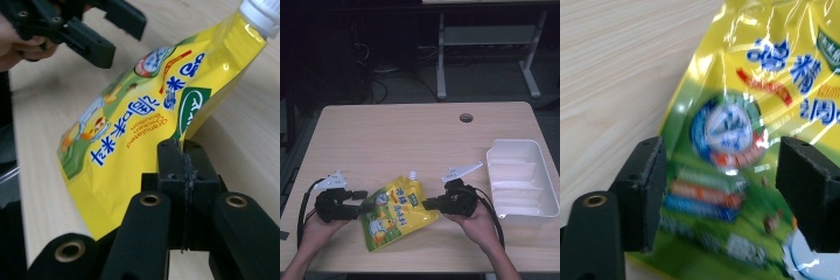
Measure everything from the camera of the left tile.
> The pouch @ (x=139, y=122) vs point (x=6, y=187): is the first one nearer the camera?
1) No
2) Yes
2)
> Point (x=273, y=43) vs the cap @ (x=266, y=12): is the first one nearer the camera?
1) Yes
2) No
2)
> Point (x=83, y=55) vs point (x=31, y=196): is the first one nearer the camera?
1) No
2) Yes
2)
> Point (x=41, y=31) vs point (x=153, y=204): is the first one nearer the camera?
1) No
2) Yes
1)
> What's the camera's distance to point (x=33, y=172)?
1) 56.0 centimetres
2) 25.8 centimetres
2)
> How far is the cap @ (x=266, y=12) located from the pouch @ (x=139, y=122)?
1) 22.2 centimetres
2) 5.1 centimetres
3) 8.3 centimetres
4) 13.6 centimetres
3)
